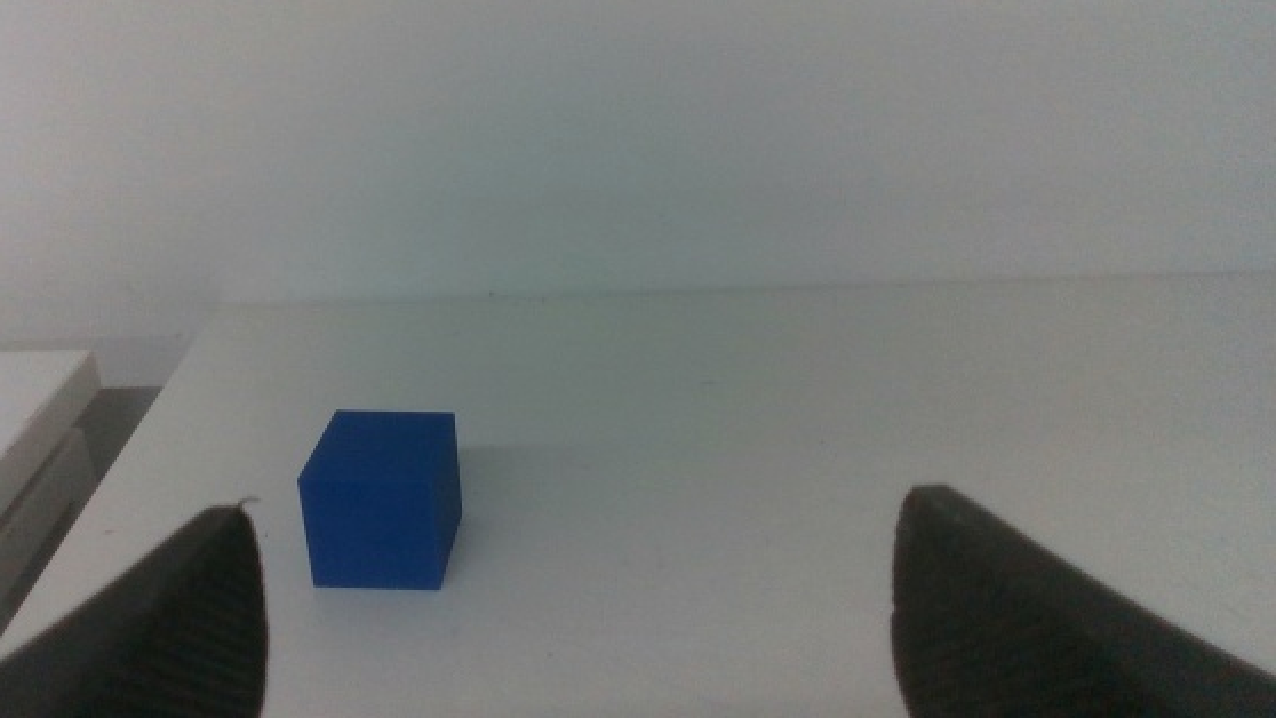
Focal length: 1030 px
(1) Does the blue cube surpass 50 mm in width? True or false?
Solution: True.
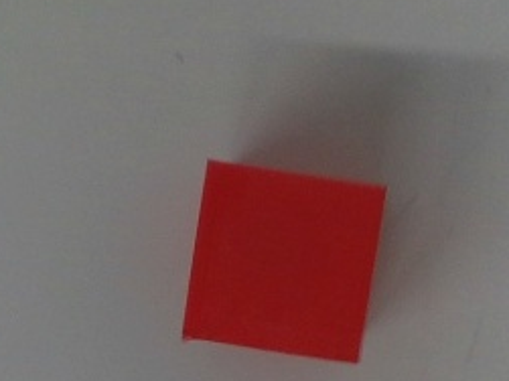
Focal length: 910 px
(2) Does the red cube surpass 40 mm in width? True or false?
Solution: True.
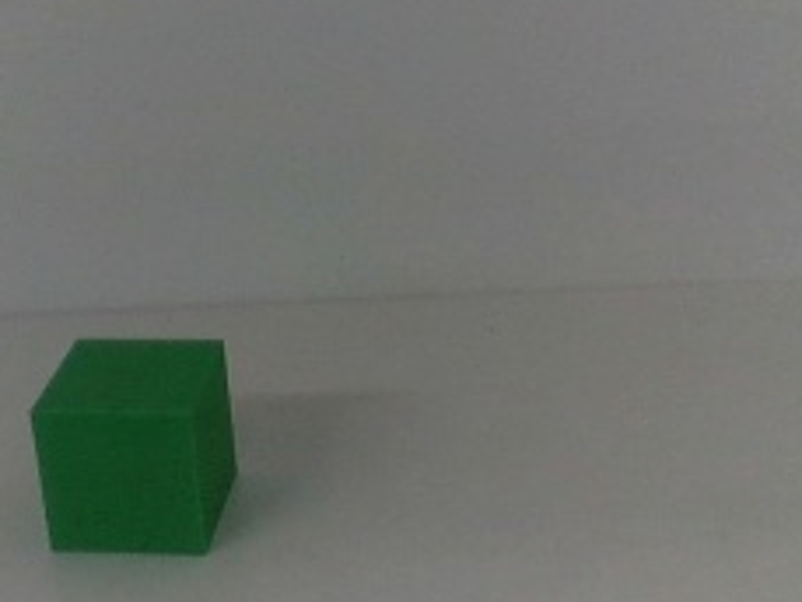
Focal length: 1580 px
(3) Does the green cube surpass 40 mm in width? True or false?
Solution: True.
